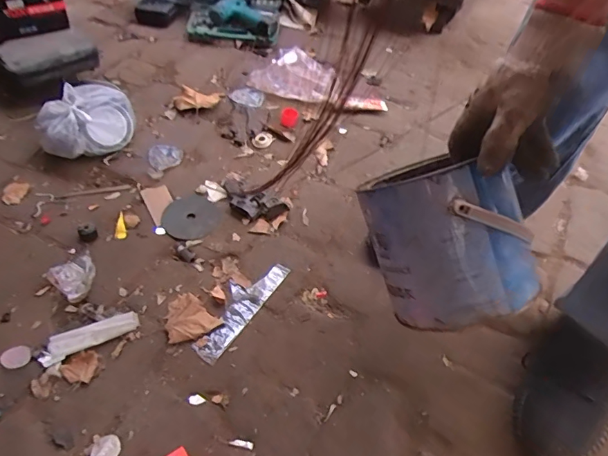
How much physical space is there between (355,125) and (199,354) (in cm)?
62.0

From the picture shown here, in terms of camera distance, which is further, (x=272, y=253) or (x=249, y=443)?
(x=272, y=253)

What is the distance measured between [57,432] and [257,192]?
18.91 inches

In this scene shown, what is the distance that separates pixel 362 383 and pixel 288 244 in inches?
10.33

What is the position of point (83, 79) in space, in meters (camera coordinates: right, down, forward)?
(-0.491, -0.331, 0.991)

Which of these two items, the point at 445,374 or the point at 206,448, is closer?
the point at 206,448

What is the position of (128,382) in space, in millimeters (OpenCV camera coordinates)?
(-233, 205, 594)

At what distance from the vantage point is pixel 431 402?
0.637 m

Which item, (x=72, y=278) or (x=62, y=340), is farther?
(x=72, y=278)

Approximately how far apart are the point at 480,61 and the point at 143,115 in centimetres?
89.9

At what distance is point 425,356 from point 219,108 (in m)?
0.682

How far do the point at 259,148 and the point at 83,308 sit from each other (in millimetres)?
469

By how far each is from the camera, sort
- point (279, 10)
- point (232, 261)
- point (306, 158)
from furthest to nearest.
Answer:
point (279, 10) → point (306, 158) → point (232, 261)

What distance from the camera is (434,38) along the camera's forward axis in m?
1.303

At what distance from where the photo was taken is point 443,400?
2.110 ft

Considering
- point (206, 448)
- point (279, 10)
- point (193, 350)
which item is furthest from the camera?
point (279, 10)

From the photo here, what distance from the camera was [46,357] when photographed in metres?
0.592

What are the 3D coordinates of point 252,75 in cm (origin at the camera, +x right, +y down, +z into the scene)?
(-12.6, -37.0, 109.0)

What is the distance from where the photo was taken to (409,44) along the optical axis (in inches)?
50.82

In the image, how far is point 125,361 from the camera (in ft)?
2.010

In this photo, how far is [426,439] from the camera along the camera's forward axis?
0.601 m

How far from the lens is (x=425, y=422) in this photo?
616 mm

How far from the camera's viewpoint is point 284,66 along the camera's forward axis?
1083mm
